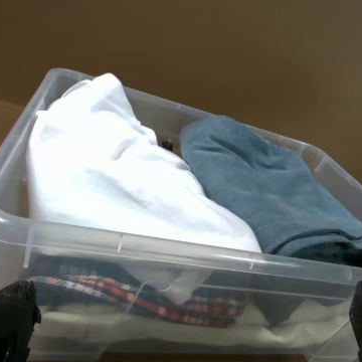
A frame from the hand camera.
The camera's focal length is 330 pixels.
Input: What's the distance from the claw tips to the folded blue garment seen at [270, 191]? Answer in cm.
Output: Around 25.6 cm.
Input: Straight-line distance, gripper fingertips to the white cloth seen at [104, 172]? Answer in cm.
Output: Around 15.7 cm.
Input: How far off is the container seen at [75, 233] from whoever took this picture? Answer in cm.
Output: Around 16.7 cm.
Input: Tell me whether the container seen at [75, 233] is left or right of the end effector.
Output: Left.
